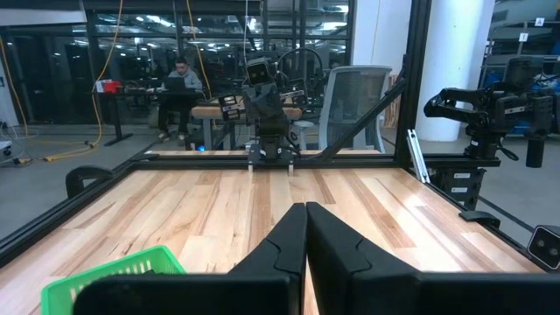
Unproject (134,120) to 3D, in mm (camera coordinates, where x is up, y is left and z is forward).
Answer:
(584, 2171, 4141)

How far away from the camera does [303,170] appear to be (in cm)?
75.7

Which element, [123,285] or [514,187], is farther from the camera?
[514,187]

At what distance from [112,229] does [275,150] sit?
1.332 feet

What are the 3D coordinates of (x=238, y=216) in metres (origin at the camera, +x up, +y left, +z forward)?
(-0.103, 0.079, 0.515)

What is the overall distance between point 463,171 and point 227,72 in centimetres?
365.2

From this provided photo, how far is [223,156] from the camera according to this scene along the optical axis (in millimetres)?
814

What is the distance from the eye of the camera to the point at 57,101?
13.122 ft

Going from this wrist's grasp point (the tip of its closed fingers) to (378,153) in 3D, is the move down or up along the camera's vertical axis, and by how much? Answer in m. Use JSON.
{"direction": "up", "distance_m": 0.038}

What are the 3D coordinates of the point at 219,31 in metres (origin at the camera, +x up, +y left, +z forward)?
(1.756, 0.861, 3.865)

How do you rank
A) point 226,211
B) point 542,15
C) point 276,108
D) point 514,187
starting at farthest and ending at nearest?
point 542,15, point 514,187, point 276,108, point 226,211

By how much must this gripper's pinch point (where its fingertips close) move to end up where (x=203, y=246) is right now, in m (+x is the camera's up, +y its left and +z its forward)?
(-0.111, 0.128, 0.316)

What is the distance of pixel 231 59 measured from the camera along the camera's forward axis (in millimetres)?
3954

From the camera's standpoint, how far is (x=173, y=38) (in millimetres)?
3893

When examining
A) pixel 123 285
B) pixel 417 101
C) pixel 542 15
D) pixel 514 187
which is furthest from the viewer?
pixel 542 15

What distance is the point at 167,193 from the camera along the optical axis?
0.603m

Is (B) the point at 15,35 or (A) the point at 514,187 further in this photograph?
(B) the point at 15,35

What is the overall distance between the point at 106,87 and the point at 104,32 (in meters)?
0.949

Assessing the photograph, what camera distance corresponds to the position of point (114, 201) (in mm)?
564

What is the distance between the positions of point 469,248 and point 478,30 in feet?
13.774

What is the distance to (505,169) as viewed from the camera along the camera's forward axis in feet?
11.147

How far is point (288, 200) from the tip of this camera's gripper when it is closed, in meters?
0.472

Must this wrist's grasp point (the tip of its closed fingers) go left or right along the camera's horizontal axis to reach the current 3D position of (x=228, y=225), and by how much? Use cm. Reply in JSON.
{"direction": "left", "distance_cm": 10.1}

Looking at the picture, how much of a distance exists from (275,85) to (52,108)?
15.727 feet

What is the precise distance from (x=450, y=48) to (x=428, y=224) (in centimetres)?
373.3

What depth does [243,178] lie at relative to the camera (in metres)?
0.697

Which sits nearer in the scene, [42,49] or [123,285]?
[123,285]
